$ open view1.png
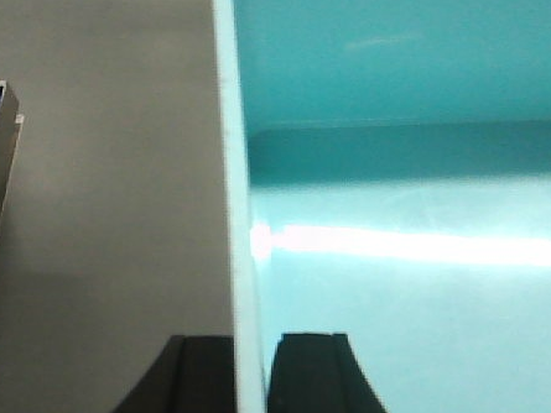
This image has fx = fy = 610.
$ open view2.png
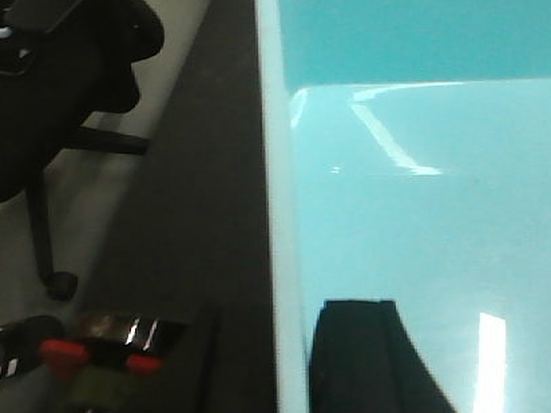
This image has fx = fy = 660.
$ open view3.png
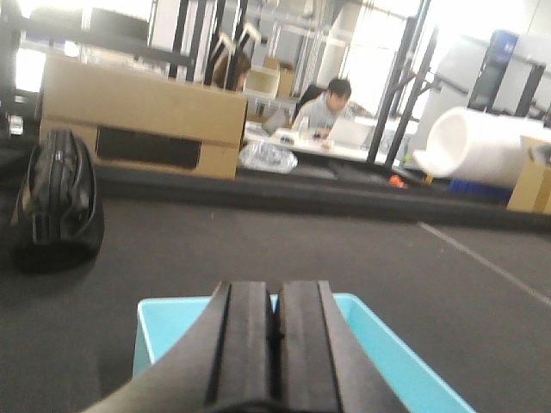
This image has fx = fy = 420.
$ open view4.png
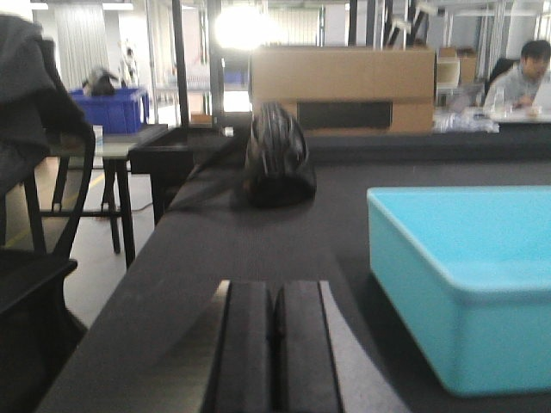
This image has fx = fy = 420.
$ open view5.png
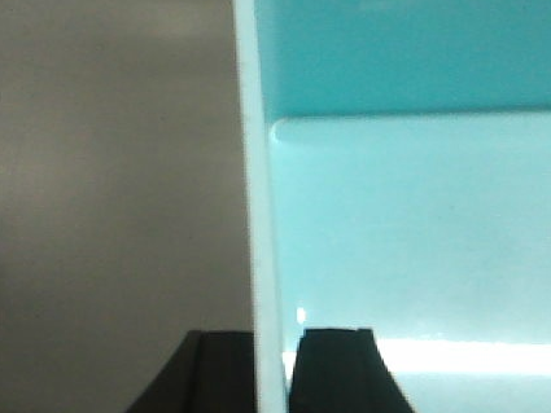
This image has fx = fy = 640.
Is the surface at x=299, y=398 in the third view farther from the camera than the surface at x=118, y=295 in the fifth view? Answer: no
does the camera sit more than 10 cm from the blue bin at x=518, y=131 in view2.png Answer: yes
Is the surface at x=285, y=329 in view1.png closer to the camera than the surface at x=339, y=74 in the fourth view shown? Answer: yes
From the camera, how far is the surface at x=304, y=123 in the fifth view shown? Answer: 25.4 cm
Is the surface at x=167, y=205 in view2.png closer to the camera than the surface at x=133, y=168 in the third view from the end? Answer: yes
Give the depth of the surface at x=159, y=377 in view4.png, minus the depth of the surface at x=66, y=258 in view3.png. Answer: -56.4 cm
